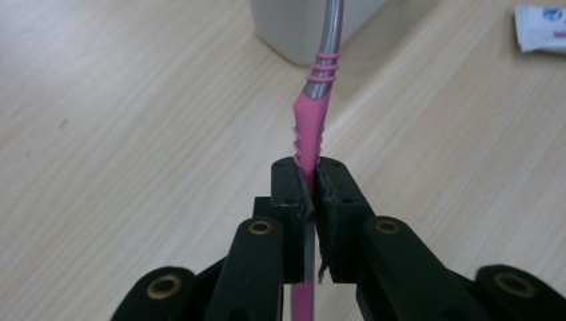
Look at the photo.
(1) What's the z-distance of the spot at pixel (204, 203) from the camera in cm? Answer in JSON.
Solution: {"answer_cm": 20.2}
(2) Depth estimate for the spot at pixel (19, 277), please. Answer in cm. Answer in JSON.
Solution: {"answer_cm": 19.4}
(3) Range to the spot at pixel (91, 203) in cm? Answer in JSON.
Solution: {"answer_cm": 20.6}
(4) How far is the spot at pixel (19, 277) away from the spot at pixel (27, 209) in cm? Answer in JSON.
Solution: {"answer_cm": 4.6}
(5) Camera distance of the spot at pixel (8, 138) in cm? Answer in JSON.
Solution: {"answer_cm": 22.4}
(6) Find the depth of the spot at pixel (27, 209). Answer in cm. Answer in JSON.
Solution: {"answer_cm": 20.7}
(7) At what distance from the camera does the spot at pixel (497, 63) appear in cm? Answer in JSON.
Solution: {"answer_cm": 22.1}
